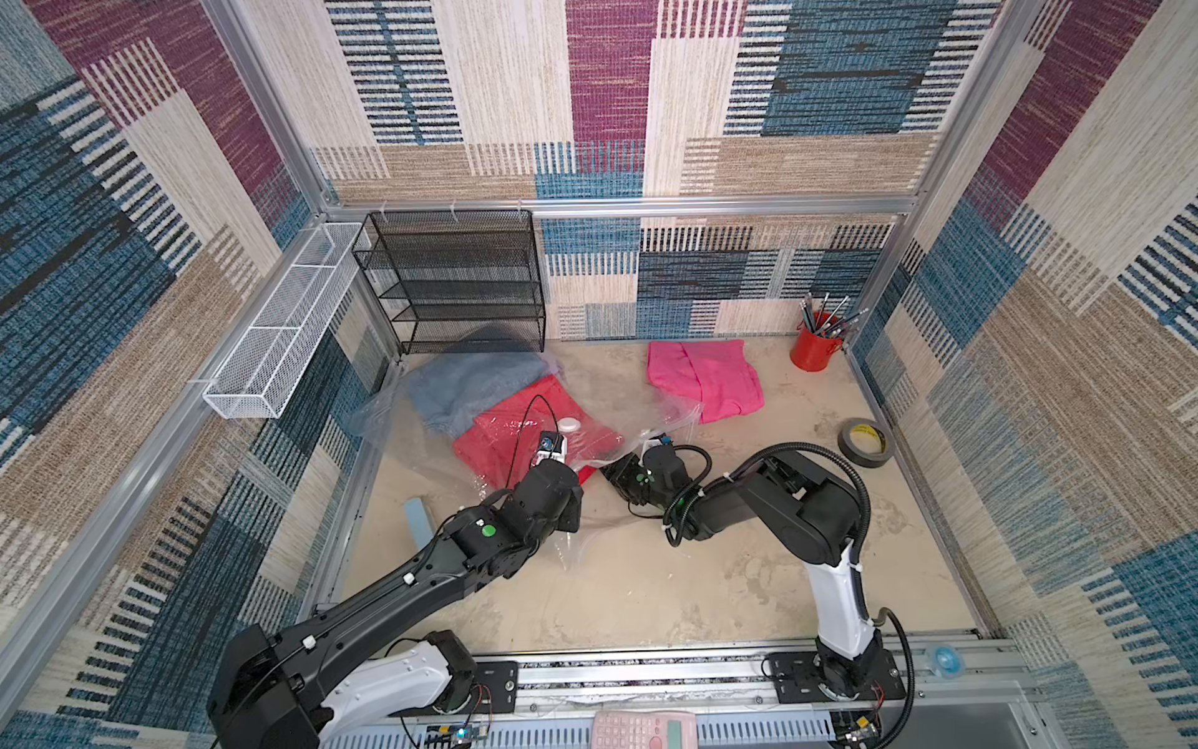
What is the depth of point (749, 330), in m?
1.263
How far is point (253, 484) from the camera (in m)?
0.765
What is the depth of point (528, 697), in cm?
74.4
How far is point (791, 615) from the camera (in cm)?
81.7
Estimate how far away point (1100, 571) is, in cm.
64.1
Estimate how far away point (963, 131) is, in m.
0.839
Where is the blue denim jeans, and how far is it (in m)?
(451, 389), 1.050 m
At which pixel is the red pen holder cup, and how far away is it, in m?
(819, 336), 1.073 m
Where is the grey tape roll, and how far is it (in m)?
(865, 436), 1.034 m
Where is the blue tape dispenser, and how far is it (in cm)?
(949, 661), 77.1 cm
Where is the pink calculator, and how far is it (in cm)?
(613, 729), 70.2 cm
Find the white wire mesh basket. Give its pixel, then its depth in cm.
(263, 370), 72.4 cm
